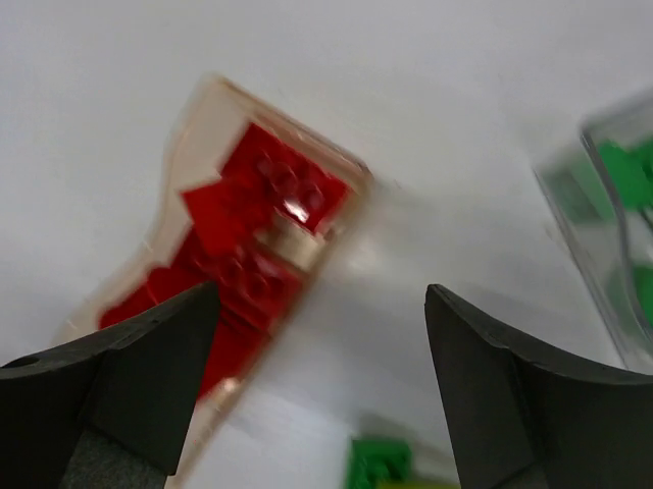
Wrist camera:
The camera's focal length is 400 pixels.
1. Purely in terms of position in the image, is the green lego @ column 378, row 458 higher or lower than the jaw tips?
lower
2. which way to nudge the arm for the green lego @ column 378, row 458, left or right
right
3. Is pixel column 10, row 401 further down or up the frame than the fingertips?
down
